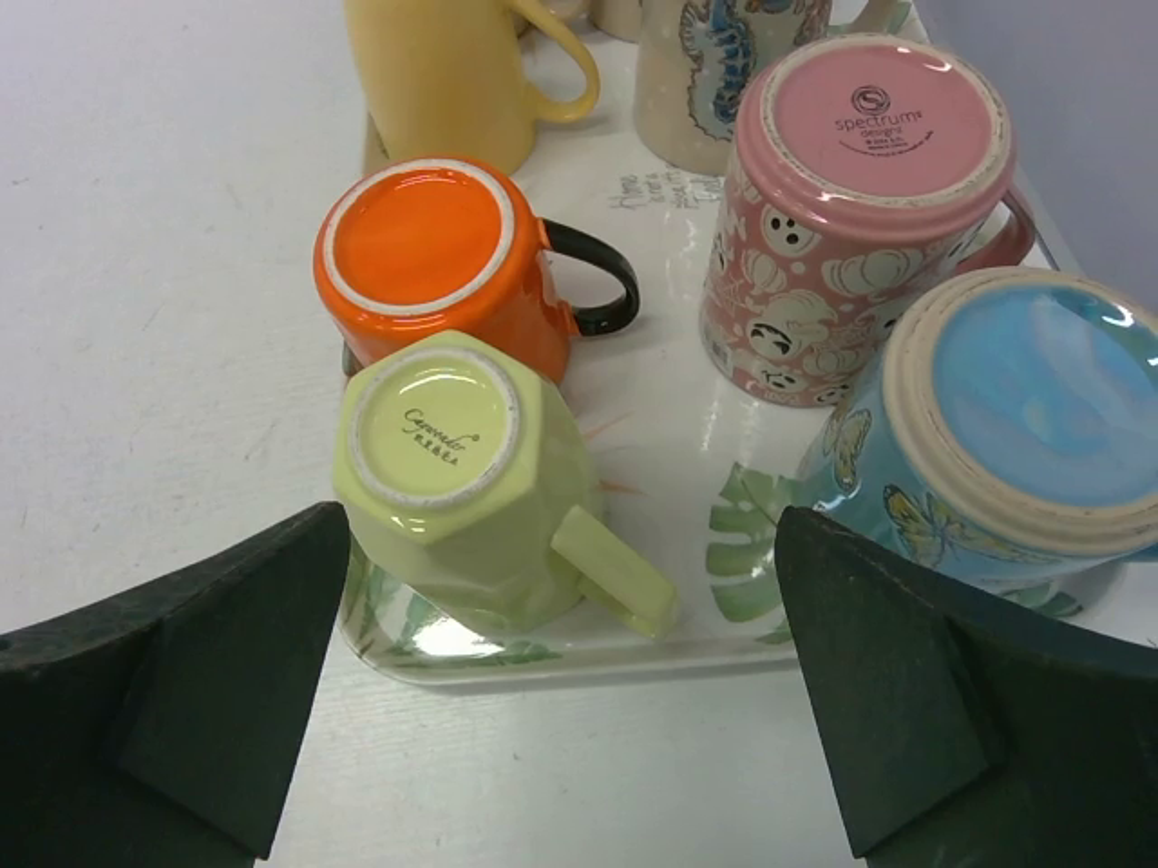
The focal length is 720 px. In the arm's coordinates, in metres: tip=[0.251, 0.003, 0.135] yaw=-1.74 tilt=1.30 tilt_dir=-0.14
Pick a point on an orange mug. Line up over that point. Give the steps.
Orange mug: pixel (431, 245)
Spot straight below the gripper: (594, 631)
Error right in the picture ≈ -0.053 m
Error up in the picture ≈ 0.121 m
Picture right, in the arm's axes = (cos(yaw), sin(yaw)) = (cos(-1.74), sin(-1.74)) = (-0.168, -0.986)
Picture up, in the arm's axes = (-sin(yaw), cos(yaw)) = (0.986, -0.168)
Move = error right * picture right + error up * picture up = -0.053 * (-0.168, -0.986) + 0.121 * (0.986, -0.168) = (0.128, 0.032) m
Target = tip + move = (0.251, 0.003) + (0.128, 0.032) = (0.379, 0.035) m
Length of the move = sqrt(0.128^2 + 0.032^2) = 0.132 m
Lined up before moving (within 0.02 m)? 0.132 >= 0.02, so no
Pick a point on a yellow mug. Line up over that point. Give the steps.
Yellow mug: pixel (447, 89)
Spot straight below the gripper: (594, 631)
Error right in the picture ≈ -0.062 m
Error up in the picture ≈ 0.230 m
Picture right, in the arm's axes = (cos(yaw), sin(yaw)) = (cos(-1.74), sin(-1.74)) = (-0.168, -0.986)
Picture up, in the arm's axes = (-sin(yaw), cos(yaw)) = (0.986, -0.168)
Move = error right * picture right + error up * picture up = -0.062 * (-0.168, -0.986) + 0.230 * (0.986, -0.168) = (0.237, 0.022) m
Target = tip + move = (0.251, 0.003) + (0.237, 0.022) = (0.488, 0.025) m
Length of the move = sqrt(0.237^2 + 0.022^2) = 0.238 m
Lined up before moving (within 0.02 m)? 0.238 >= 0.02, so no
